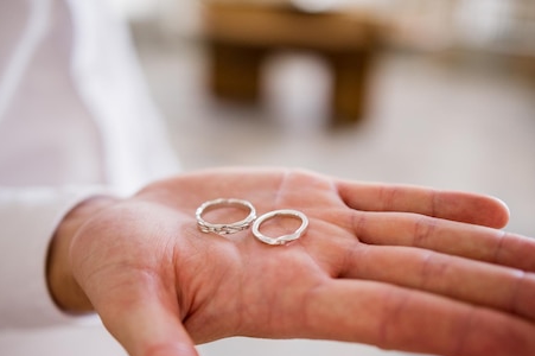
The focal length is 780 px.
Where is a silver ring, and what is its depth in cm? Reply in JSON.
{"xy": [224, 226], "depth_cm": 27.4}
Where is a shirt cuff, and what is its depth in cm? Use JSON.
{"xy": [14, 255], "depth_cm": 27.5}
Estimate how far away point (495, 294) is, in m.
0.23
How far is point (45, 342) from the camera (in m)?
0.32
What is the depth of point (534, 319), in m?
0.23
